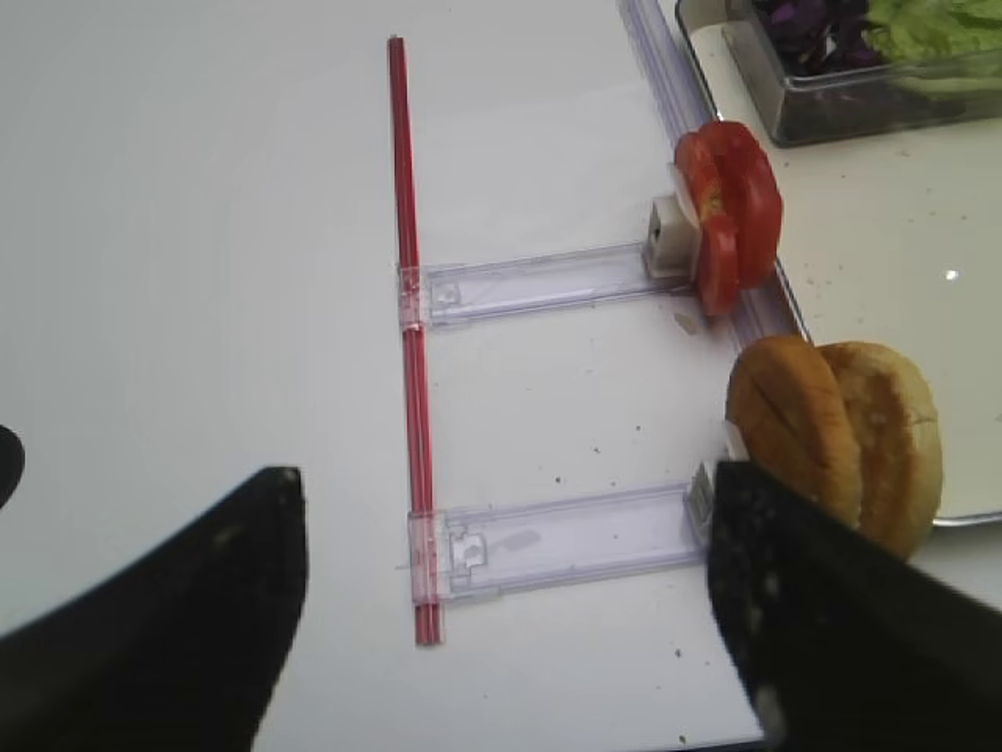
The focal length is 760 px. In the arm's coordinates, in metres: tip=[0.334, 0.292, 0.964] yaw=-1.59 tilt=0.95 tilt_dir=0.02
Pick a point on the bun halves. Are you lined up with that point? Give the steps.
Bun halves: pixel (838, 441)
Spot straight below the gripper: (529, 709)
Error right in the picture ≈ 0.105 m
Error up in the picture ≈ 0.067 m
Picture right, in the arm's axes = (cos(yaw), sin(yaw)) = (cos(-1.59), sin(-1.59)) = (-0.019, -1.000)
Picture up, in the arm's axes = (-sin(yaw), cos(yaw)) = (1.000, -0.019)
Move = error right · picture right + error up · picture up = 0.105 · (-0.019, -1.000) + 0.067 · (1.000, -0.019) = (0.065, -0.106) m
Target = tip + move = (0.334, 0.292) + (0.065, -0.106) = (0.399, 0.186) m
Length of the move = √(0.065² + (-0.106)²) = 0.124 m
Lined up (within 0.02 m)? 0.124 ≥ 0.02, so no
